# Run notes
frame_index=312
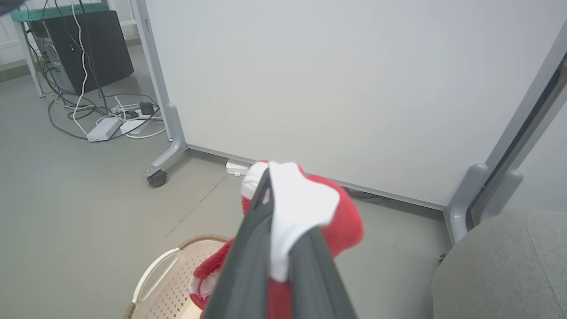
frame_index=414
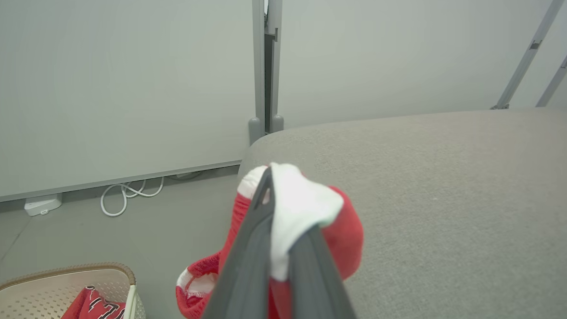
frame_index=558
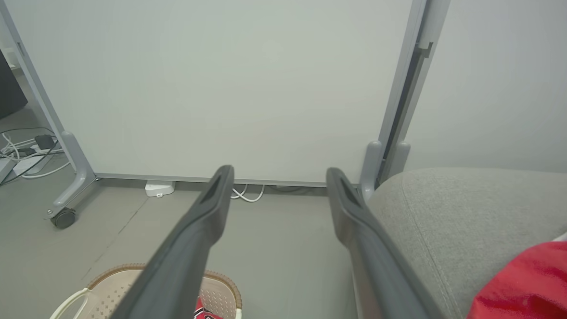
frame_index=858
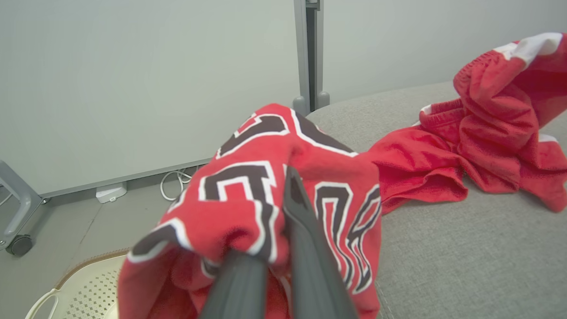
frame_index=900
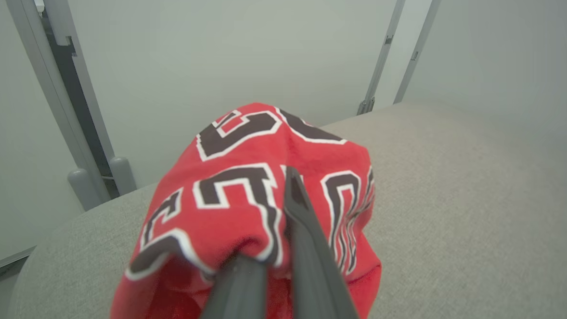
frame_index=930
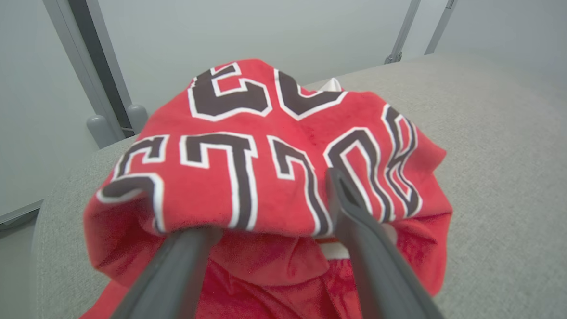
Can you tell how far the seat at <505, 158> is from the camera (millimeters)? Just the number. 276
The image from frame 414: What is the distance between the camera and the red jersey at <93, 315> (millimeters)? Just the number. 396
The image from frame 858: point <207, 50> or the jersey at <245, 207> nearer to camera jersey at <245, 207>
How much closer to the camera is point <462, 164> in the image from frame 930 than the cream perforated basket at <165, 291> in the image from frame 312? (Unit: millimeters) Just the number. 184
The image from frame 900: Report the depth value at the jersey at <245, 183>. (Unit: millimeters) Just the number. 73
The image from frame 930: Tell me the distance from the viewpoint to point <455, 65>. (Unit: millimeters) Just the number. 523
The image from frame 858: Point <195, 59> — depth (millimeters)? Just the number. 616
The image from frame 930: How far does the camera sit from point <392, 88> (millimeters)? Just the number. 400
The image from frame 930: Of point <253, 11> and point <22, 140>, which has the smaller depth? point <22, 140>
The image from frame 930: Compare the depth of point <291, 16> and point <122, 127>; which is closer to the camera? point <122, 127>
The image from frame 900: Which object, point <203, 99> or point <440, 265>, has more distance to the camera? point <203, 99>
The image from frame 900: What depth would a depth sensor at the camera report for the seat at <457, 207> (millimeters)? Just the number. 321
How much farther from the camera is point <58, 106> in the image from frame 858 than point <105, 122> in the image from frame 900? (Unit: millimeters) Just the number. 131
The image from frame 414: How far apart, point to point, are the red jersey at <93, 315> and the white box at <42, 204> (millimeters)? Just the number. 548
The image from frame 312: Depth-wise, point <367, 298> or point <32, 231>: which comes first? point <367, 298>
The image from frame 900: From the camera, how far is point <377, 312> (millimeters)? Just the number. 206
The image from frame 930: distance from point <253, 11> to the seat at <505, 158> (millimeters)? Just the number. 565
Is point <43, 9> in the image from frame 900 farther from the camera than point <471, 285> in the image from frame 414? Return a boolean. true
